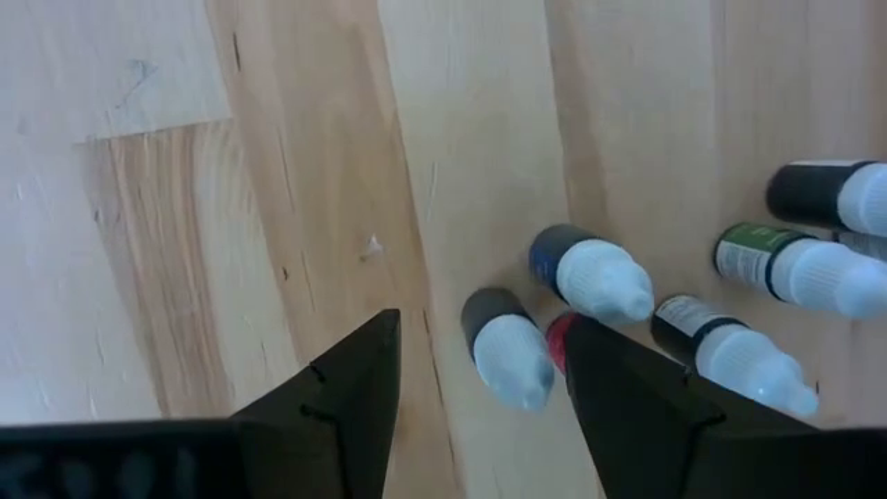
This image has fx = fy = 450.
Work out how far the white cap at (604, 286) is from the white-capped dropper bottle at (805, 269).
about 5.3cm
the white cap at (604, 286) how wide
about 2.2cm
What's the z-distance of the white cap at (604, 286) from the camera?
about 9.6cm
